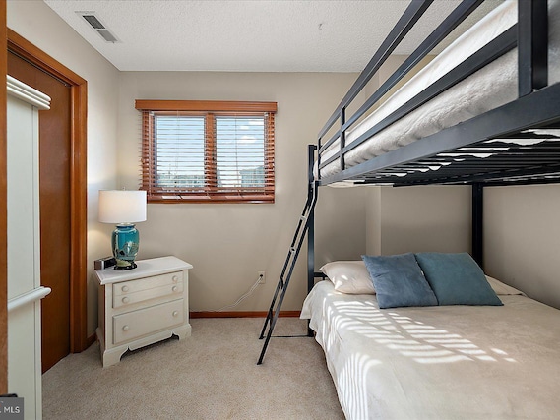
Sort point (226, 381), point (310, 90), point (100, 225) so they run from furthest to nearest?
point (310, 90) > point (100, 225) > point (226, 381)

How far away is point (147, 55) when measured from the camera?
8.73ft

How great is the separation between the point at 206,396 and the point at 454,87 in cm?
205

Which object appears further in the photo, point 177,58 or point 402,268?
point 177,58

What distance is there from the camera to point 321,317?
2103mm

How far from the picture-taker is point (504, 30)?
59 centimetres

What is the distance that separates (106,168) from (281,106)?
1.83 m

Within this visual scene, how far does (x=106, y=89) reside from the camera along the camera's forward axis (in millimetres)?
2725

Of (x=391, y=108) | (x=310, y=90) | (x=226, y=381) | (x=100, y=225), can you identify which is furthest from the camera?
(x=310, y=90)

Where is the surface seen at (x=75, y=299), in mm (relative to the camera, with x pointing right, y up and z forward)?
(-1676, -732, 2339)

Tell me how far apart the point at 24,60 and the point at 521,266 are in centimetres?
386

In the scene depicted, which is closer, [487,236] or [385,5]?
[385,5]

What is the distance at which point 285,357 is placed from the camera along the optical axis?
2282 millimetres

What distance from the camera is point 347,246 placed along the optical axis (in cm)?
315

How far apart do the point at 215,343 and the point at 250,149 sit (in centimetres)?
189

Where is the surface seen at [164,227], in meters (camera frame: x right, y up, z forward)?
(-1.20, -0.18, 3.01)

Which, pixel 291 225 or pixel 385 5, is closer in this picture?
pixel 385 5

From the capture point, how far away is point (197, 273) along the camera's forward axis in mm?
3054

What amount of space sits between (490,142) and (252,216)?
252cm

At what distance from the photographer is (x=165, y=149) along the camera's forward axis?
2.99m

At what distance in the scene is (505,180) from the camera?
7.73 feet

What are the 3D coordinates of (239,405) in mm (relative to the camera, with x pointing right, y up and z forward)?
(-246, -1180, 1758)

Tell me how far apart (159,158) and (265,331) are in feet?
6.61
